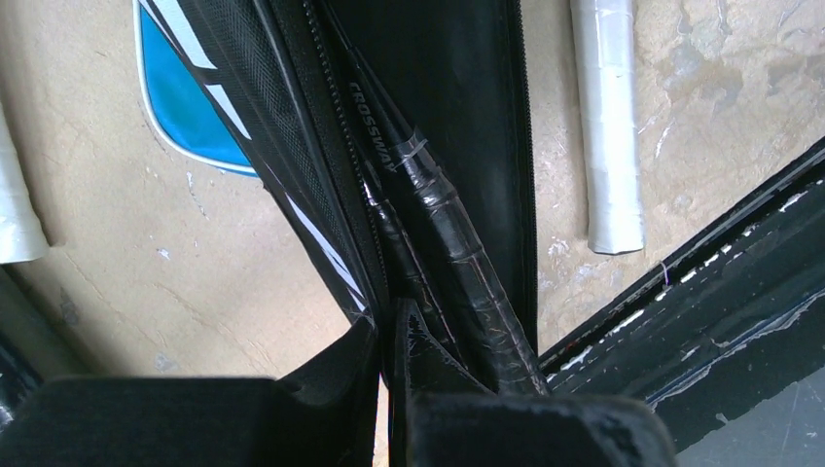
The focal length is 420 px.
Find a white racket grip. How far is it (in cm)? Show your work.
Position in the image: (599, 133)
Edge pixels: (583, 127), (634, 124)
Apparent size = √((634 − 583)² + (127 − 124)²) = 51 px
True size ≈ 2.5 cm
Depth = focal length × true size / apparent size = 420 × 2.5 / 51 = 20.6 cm
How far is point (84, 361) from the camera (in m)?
0.287
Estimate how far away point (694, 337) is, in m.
0.270
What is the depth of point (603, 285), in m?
0.265
